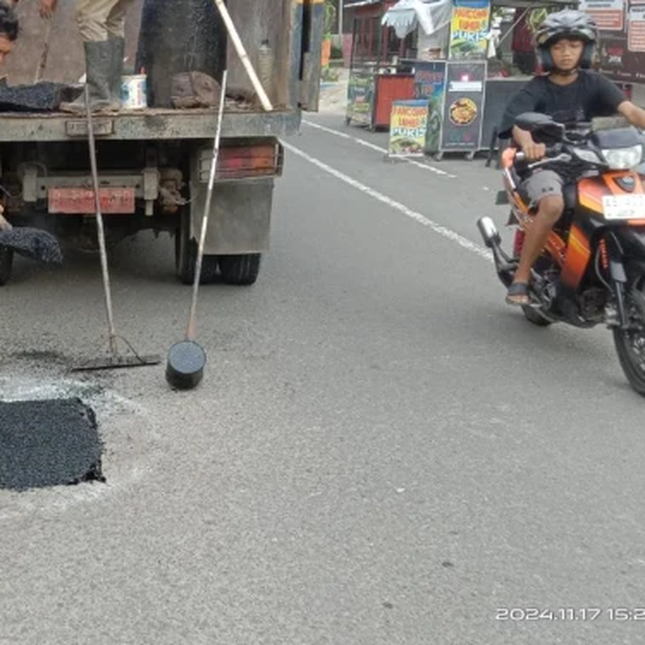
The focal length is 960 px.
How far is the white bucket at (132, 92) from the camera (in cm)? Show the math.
Opposite edges: (134, 73), (134, 110)
Physical size ≈ 22.7 cm
Size in the image = 110 − 73 = 37 px
Distance = focal length × physical size ÷ size in the image = 960 × 22.7 ÷ 37 = 589.0 cm
